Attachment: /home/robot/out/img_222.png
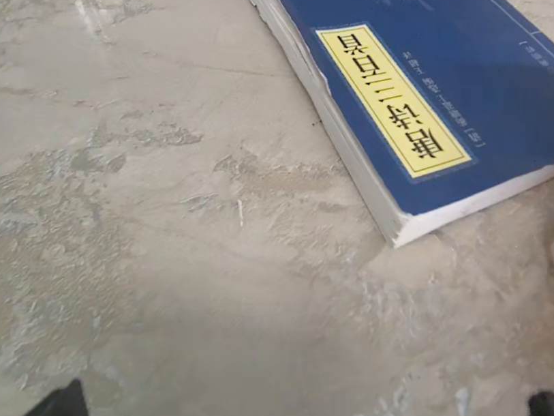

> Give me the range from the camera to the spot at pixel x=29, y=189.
approximately 214mm
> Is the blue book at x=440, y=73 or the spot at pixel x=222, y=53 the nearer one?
the blue book at x=440, y=73
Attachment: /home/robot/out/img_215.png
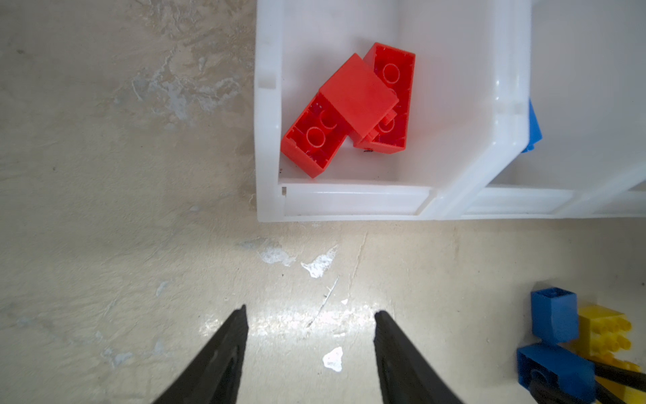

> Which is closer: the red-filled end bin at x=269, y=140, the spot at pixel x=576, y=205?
the red-filled end bin at x=269, y=140
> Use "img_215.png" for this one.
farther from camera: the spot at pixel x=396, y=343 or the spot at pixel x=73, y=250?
the spot at pixel x=73, y=250
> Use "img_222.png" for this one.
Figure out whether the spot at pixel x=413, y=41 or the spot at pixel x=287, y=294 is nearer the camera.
the spot at pixel x=287, y=294
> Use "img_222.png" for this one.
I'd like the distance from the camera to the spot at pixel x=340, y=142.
approximately 202mm
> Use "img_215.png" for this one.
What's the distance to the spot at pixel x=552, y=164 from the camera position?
approximately 180mm
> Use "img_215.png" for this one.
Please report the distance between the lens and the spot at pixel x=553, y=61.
approximately 180mm
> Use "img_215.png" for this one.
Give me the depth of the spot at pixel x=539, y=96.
approximately 189mm
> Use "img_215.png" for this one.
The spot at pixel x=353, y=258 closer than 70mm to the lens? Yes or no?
no
